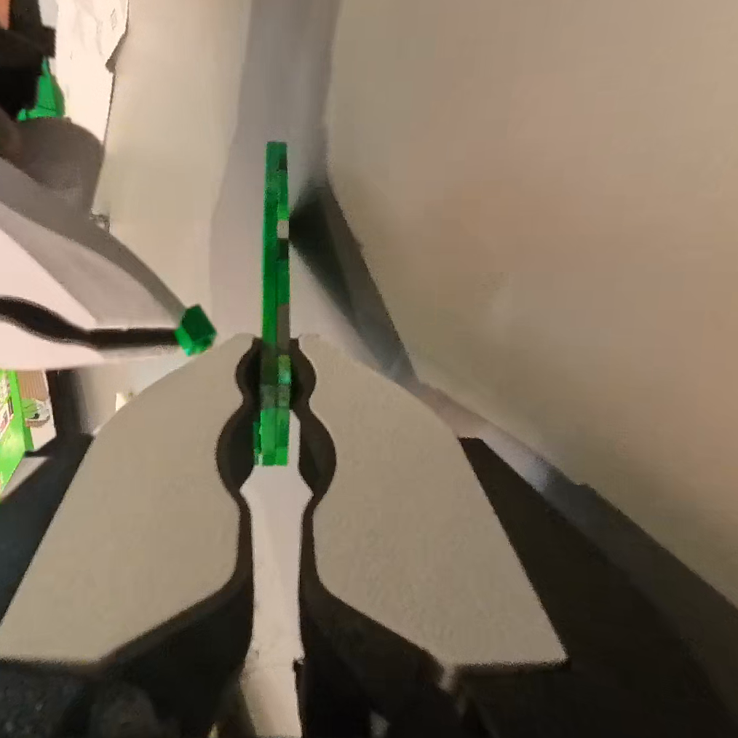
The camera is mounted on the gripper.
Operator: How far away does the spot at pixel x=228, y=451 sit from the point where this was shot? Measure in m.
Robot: approx. 0.094 m
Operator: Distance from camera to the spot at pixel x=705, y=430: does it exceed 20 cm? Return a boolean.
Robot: false
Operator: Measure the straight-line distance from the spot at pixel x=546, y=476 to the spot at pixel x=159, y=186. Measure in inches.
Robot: approx. 11.3 in
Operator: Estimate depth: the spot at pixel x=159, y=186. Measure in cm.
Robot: approx. 32.3 cm
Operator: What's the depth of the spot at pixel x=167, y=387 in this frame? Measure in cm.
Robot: approx. 10.2 cm
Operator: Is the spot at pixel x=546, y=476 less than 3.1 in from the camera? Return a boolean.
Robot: false
